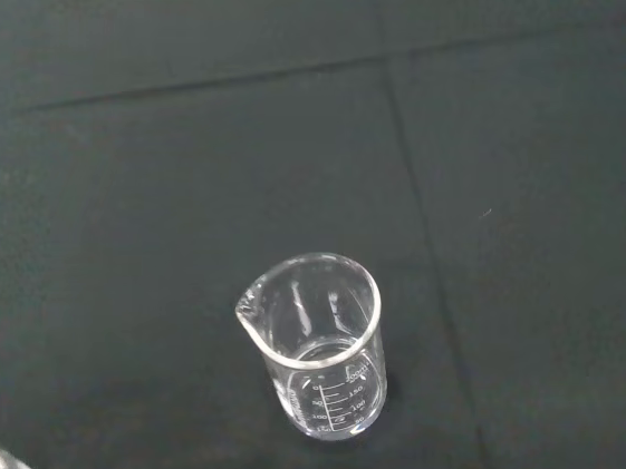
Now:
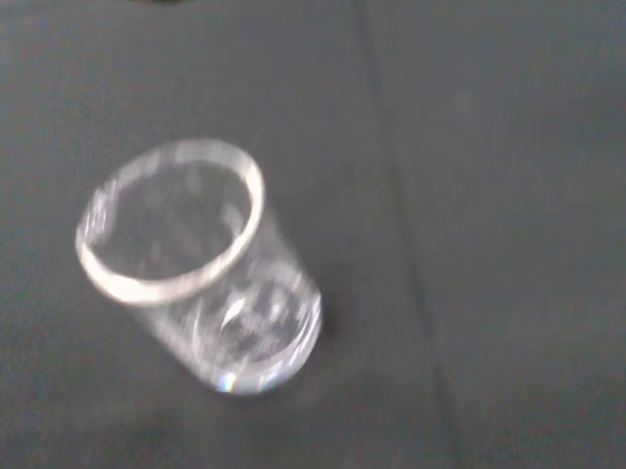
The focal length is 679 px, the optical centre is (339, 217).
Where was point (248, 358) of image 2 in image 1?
[347, 412]
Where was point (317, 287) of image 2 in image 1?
[384, 361]
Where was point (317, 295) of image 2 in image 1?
[384, 366]
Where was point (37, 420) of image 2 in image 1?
[162, 456]
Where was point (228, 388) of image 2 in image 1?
[318, 435]
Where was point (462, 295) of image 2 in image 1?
[495, 370]
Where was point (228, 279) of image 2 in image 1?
[356, 355]
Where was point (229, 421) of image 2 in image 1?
[321, 461]
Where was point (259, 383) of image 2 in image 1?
[347, 432]
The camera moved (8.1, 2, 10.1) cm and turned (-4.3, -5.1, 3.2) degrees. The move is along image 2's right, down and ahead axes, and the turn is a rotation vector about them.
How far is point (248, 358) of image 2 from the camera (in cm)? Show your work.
Match in image 1: (347, 412)
Lens distortion: small
With the camera's turn undone = (347, 412) rotated by (4.3, 5.1, -3.2) degrees = (416, 356)
Parallax in x = 416 - 248 = 168 px
Pixels from centre = 416 - 339 = 77 px
Depth = (focal length · move right - pixels from centre · move ahead) / parallax = (679 · 8.1 - 77 · 10.1) / 168 = (5499.9 - 777.7) / 168 = 4722.2 / 168 = 28.1 cm
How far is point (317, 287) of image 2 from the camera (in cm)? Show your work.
Match in image 1: (384, 361)
Lens distortion: small
With the camera's turn undone = (384, 361) rotated by (4.3, 5.1, -3.2) degrees = (451, 305)
Parallax in x = 451 - 317 = 134 px
Pixels from centre = 451 - 339 = 112 px
Depth = (focal length · move right - pixels from centre · move ahead) / parallax = (679 · 8.1 - 112 · 10.1) / 134 = (5499.9 - 1131.2) / 134 = 4368.7 / 134 = 32.6 cm
